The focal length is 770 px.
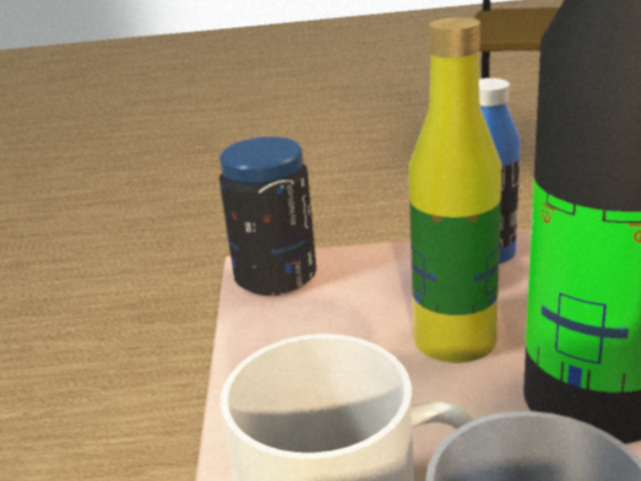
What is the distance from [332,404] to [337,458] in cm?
9.7

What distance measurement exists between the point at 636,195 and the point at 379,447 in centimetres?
18.2

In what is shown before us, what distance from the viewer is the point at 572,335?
0.446m

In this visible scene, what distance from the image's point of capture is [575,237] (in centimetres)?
41.8

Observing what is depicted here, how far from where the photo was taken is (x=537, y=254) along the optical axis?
0.451 m

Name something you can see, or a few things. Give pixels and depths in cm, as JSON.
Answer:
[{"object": "mug", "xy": [322, 416], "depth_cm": 43.7}, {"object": "jar", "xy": [267, 215], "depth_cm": 60.6}, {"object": "bottle", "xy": [455, 205], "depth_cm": 49.3}]

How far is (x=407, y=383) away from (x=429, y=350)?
18.6 cm

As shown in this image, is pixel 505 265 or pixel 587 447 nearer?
pixel 587 447

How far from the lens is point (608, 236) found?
1.338 ft

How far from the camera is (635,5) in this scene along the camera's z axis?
363 mm

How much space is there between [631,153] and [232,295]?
36.4cm

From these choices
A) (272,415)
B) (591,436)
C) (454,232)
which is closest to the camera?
(591,436)

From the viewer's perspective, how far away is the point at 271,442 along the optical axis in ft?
1.412

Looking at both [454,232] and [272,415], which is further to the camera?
[454,232]

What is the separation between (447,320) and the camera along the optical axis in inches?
21.09

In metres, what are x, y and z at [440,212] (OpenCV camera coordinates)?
(0.077, -0.018, 0.499)

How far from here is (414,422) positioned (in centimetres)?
37.7

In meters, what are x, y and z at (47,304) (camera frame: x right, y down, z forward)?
(-0.710, 0.167, 1.993)
